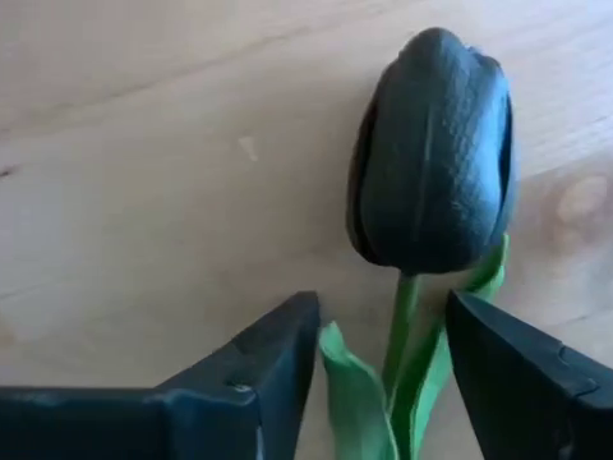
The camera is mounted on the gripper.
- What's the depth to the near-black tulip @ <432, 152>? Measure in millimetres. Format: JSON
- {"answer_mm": 68}
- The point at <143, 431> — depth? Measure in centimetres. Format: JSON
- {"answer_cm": 3.6}
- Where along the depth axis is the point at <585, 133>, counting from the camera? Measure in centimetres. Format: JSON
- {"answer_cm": 9.8}
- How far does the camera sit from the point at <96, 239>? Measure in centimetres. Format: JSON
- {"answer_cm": 10.0}
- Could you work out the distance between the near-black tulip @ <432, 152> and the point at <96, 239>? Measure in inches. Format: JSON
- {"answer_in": 3.1}
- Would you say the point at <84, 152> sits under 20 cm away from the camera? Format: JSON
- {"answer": true}
